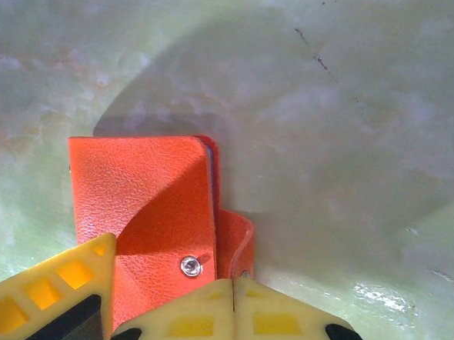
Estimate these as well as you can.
aim check on the cover @ 141,191, tolerance 0.02 m
A. Yes
B. No
B.
distance from camera to the cover @ 141,191?
A. 0.068 m
B. 0.039 m
C. 0.208 m
D. 0.119 m
D.
